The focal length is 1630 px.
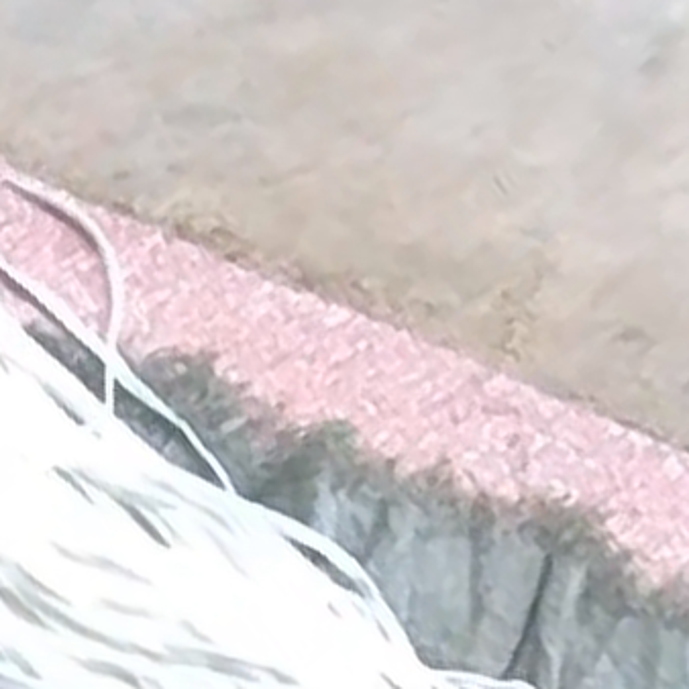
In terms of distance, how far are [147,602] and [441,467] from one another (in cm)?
21.5

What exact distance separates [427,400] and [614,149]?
0.31 metres

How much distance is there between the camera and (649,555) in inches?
37.76

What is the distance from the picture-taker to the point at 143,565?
2.853 ft

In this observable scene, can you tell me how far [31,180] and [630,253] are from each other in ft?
1.37

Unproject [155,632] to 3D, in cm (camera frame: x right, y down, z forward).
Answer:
(-9.8, 15.1, 84.0)

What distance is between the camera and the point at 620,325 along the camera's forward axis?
1123mm

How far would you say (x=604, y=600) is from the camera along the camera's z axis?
0.93 metres

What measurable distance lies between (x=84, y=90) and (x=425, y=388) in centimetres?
35.9

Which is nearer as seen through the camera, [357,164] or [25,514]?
[25,514]

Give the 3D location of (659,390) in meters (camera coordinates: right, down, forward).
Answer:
(0.207, 0.031, 1.091)

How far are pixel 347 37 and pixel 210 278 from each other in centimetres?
30.9

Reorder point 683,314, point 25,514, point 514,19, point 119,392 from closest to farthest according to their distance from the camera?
point 25,514 → point 119,392 → point 683,314 → point 514,19

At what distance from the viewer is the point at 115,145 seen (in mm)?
1164

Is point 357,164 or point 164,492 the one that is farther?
point 357,164

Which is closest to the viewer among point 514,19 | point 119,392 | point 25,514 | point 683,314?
point 25,514

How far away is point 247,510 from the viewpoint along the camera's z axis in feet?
3.01

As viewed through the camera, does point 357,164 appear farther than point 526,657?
Yes

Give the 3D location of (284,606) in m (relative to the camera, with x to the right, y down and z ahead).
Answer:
(-0.032, 0.141, 0.872)

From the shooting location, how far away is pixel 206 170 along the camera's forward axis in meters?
1.15

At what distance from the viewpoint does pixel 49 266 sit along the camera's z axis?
104.0 cm

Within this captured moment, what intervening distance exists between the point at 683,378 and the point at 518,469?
0.17 meters

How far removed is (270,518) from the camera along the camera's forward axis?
91.5 cm
